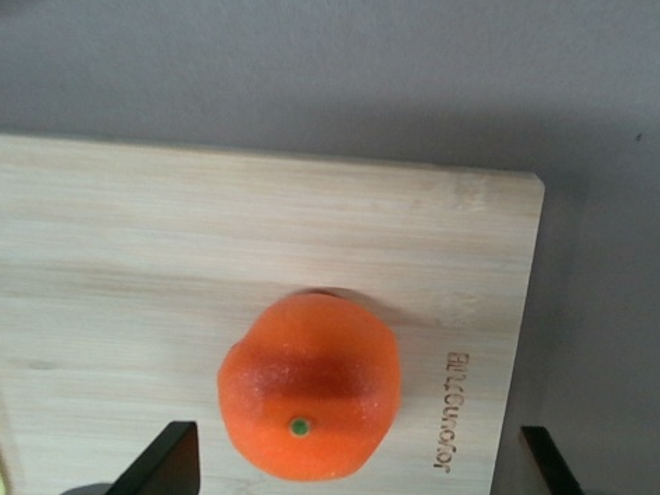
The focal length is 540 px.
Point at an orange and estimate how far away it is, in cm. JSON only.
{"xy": [309, 386], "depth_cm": 20.0}
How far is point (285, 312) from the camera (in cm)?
21.4
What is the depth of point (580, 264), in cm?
25.5
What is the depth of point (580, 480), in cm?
29.6
